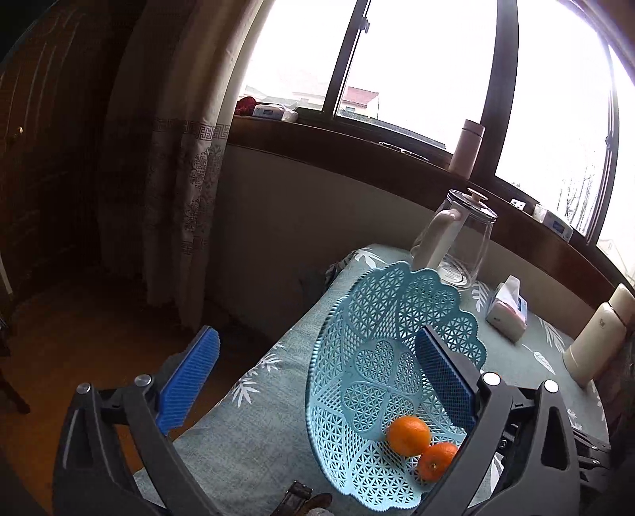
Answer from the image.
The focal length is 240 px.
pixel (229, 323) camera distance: 1103 mm.
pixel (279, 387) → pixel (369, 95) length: 862 mm.
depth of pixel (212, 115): 613 mm.
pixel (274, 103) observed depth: 770 mm.
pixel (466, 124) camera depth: 480 mm.
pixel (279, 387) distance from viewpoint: 202 mm.
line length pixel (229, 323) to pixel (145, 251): 524 mm.
